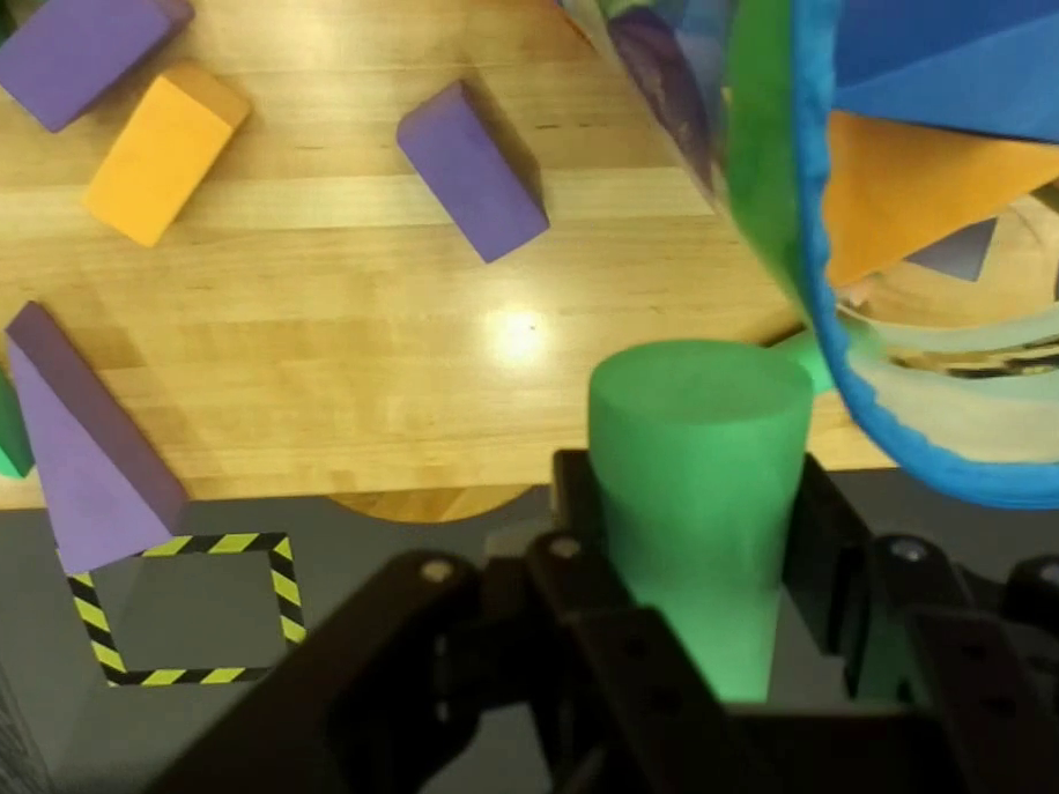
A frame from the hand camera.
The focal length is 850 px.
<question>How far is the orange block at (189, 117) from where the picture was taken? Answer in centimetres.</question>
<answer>I'd say 37.3 centimetres.</answer>
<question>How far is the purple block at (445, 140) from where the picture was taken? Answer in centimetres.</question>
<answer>I'd say 38.6 centimetres.</answer>
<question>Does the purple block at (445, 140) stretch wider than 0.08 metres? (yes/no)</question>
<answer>No.</answer>
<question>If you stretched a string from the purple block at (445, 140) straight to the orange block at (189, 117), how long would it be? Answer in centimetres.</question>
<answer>11.2 centimetres</answer>
